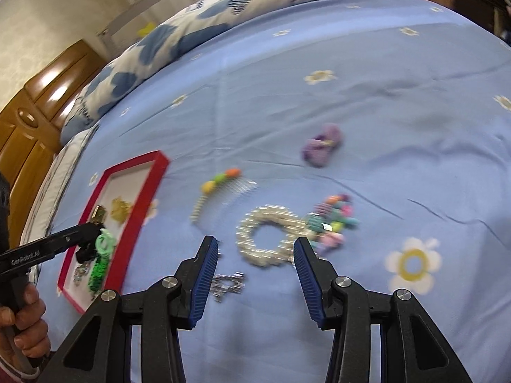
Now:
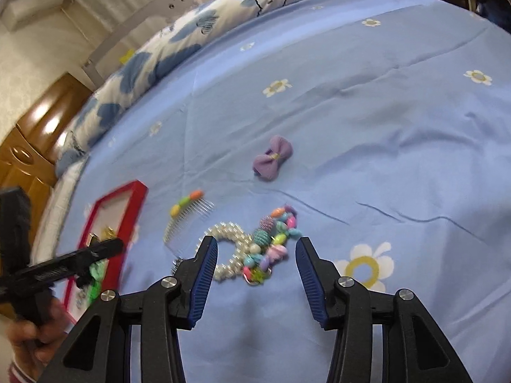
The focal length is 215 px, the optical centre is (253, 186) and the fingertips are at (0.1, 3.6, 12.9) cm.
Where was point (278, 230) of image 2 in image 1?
[334, 217]
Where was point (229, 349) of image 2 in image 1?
[272, 342]
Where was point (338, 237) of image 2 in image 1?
[392, 229]
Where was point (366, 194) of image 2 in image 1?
[416, 192]
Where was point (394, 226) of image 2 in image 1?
[440, 225]
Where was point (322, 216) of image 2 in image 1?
[375, 208]
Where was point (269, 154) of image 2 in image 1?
[322, 140]
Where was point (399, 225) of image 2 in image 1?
[445, 224]
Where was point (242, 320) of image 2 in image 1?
[289, 311]
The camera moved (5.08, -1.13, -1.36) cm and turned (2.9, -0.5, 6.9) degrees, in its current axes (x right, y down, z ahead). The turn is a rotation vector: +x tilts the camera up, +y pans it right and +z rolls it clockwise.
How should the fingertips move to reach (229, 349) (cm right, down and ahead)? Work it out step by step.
Match in image 1: (272, 342)
Lens distortion: too large to triangulate
Depth ≈ 14.0 cm
Right of the camera ≈ -2.0 cm
Down from the camera ≈ 13.6 cm
From the fingertips = (right, down, depth) - fingertips = (-2.0, 13.6, 14.0) - (0.1, 3.6, 12.9) = (-2.1, 10.0, 1.1) cm
Is that point where the fingertips would close? no
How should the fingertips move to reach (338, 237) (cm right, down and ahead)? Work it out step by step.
Match in image 1: (392, 229)
Lens distortion: too large to triangulate
Depth ≈ 15.7 cm
Right of the camera ≈ 6.7 cm
Down from the camera ≈ 4.0 cm
From the fingertips = (right, down, depth) - fingertips = (6.7, 4.0, 15.7) - (0.1, 3.6, 12.9) = (6.6, 0.4, 2.8) cm
Is that point where the fingertips would close? no
